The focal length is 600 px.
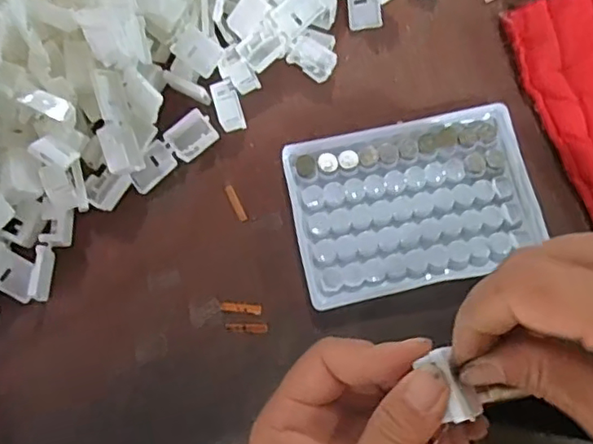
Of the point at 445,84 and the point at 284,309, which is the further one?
the point at 445,84

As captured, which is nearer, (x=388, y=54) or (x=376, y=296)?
(x=376, y=296)

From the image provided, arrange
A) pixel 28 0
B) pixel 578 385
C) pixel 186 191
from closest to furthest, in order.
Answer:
pixel 578 385, pixel 28 0, pixel 186 191

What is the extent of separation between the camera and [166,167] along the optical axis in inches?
13.57

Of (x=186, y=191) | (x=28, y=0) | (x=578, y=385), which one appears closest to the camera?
(x=578, y=385)

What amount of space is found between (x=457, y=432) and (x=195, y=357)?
0.479ft

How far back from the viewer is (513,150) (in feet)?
1.094

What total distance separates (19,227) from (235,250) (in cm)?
11.5

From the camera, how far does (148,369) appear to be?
12.41 inches

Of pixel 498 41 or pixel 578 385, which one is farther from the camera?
pixel 498 41

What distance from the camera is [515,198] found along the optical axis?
331 mm

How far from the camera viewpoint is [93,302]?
12.86 inches

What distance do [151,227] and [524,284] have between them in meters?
0.212

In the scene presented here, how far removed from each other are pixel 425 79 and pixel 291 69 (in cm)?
8.0

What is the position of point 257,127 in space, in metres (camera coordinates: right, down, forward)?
(-0.022, -0.055, 0.352)

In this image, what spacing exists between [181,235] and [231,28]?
123 millimetres

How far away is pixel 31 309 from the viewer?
1.070ft

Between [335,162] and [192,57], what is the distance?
101mm

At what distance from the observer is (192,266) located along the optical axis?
0.330 metres

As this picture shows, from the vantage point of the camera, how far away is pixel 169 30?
13.58 inches

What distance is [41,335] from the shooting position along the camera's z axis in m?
0.324

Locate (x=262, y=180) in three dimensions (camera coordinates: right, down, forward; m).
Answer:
(-0.019, -0.023, 0.341)

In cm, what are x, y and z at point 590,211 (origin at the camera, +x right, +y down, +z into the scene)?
(16.2, -0.6, 32.7)
